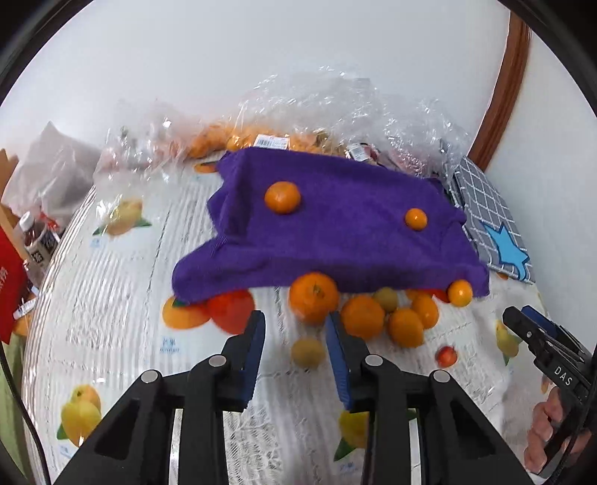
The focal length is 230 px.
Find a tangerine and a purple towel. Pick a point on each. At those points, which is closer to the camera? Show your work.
Tangerine: at (313, 295), depth ≈ 17.7 cm
Purple towel: at (347, 231), depth ≈ 27.4 cm
Depths: 17.7 < 27.4
Closer: tangerine
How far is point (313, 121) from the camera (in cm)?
37.8
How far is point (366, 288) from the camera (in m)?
0.223
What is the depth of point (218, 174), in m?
0.318
